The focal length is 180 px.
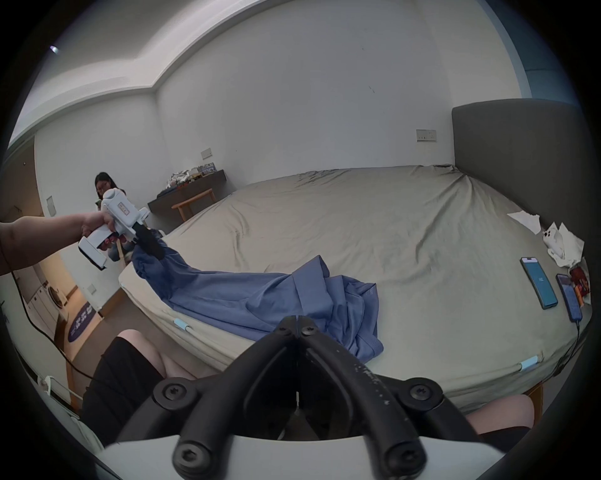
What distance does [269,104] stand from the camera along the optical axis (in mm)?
1257

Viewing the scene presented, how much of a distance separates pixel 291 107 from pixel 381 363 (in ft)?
5.481

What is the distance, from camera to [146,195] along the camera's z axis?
5.407ft

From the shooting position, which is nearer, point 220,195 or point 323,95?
point 323,95

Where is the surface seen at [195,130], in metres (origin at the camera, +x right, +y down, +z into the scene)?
(-1.218, -1.276, 1.573)

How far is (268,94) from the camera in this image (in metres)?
1.199

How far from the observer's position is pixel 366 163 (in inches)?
51.69

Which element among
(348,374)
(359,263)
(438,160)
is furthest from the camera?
(438,160)

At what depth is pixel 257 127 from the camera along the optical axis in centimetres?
140.5

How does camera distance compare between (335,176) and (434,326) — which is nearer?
(434,326)

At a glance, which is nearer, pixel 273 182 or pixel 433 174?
pixel 433 174

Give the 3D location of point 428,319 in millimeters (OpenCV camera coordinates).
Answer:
(211, 132, 226)

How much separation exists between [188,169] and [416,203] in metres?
2.443

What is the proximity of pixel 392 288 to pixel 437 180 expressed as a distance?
34.86 inches

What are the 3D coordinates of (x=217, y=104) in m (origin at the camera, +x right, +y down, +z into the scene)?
(-0.854, -1.405, 1.344)

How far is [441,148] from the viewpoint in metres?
1.002

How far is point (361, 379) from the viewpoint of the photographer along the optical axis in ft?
0.160

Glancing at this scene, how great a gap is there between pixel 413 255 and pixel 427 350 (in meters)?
0.233

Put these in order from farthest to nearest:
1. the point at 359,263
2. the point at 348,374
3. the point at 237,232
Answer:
the point at 237,232
the point at 359,263
the point at 348,374

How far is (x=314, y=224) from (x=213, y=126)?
1760 millimetres

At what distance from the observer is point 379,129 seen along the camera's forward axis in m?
1.125

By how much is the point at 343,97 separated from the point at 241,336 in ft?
5.175

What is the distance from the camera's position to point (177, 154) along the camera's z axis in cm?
181.9
